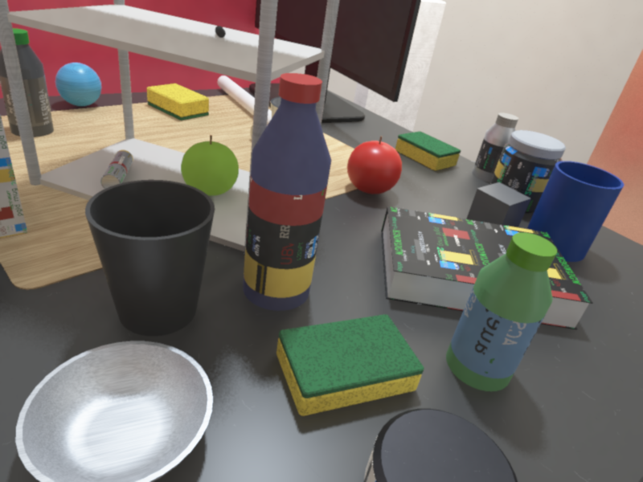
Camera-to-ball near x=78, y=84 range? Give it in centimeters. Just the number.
70.5

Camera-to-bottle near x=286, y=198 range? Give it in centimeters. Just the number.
34.7

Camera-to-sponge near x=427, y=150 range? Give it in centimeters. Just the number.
73.3

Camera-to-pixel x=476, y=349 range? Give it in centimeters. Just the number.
34.9

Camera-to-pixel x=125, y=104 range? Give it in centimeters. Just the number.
62.3

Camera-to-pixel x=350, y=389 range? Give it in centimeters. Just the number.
32.0

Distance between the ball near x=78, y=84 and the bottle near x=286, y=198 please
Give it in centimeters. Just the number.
53.7

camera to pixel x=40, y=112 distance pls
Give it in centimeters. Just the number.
61.6

